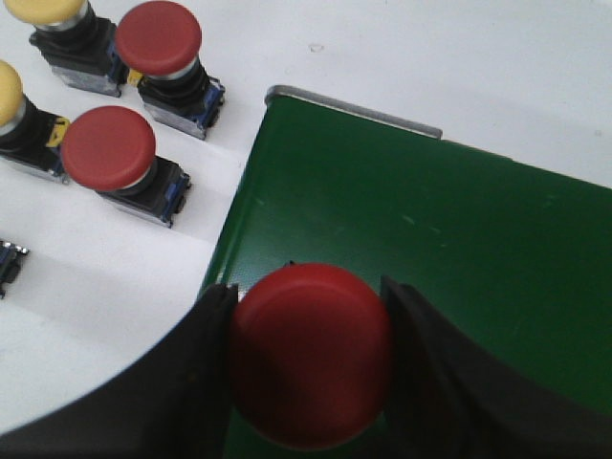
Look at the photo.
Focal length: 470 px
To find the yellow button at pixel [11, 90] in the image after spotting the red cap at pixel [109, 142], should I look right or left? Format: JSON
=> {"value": "left"}
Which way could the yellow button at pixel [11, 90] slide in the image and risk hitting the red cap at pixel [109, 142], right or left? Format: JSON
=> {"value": "right"}
